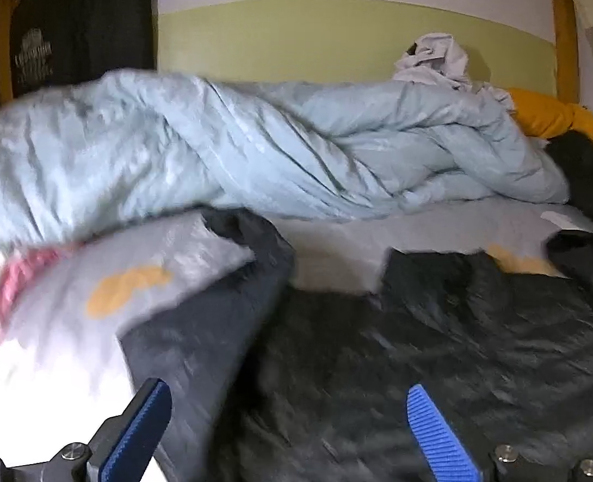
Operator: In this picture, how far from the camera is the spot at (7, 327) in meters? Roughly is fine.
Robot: 0.33
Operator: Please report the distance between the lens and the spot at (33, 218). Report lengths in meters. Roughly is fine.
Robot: 0.44
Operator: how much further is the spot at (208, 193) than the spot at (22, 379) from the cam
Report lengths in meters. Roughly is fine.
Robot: 0.38
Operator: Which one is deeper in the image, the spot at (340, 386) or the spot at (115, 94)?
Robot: spot at (115, 94)
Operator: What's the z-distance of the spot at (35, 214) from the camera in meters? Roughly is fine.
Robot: 0.44
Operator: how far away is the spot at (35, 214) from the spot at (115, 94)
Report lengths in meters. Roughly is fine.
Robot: 0.29
